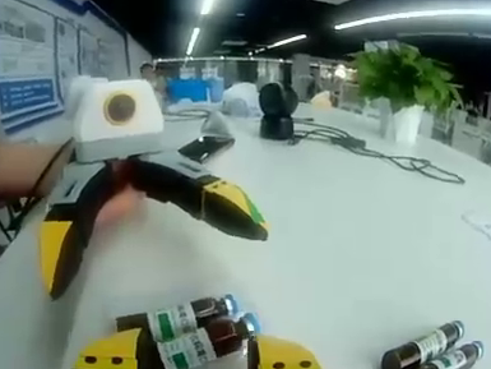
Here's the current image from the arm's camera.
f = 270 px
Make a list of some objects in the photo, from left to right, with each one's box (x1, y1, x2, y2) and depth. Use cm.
small brown glass vial: [116, 295, 240, 342]; 13.2 cm
black smartphone: [179, 135, 235, 163]; 49.2 cm
green potted plant: [353, 43, 463, 144]; 54.0 cm

